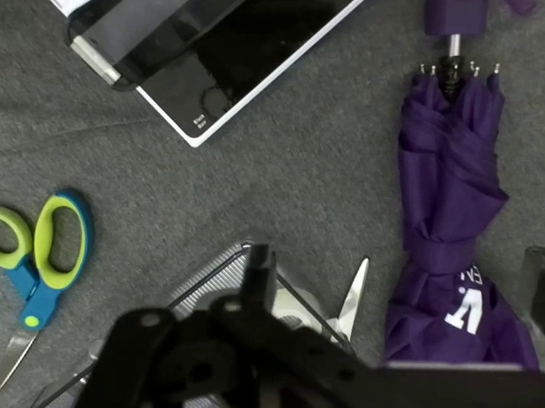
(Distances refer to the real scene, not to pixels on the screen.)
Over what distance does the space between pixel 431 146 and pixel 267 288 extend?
8.35 inches

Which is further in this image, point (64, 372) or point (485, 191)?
point (64, 372)

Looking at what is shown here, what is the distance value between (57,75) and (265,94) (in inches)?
5.50

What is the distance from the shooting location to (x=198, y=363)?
0.373 feet

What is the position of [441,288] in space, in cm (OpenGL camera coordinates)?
(12.6, -6.3, -33.1)

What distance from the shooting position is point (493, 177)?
0.988 ft

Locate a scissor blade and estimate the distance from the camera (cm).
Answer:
[354, 293], 38.7 cm

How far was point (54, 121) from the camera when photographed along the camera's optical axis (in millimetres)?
340

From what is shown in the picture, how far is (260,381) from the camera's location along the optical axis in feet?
0.317

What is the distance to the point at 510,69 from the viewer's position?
1.052 ft

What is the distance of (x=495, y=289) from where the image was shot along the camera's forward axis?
355 mm

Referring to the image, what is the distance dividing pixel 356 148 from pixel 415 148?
0.050 m

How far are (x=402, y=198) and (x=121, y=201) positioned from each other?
0.688ft

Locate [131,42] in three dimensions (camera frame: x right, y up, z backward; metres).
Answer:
(-0.069, 0.080, -0.238)

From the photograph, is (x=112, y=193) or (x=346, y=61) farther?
(x=112, y=193)

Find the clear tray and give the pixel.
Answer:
(221, 289)

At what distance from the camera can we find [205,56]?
298mm

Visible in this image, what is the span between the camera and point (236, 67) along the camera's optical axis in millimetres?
301

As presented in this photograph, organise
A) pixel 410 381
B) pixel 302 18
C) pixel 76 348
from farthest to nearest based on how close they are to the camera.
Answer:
pixel 76 348
pixel 302 18
pixel 410 381
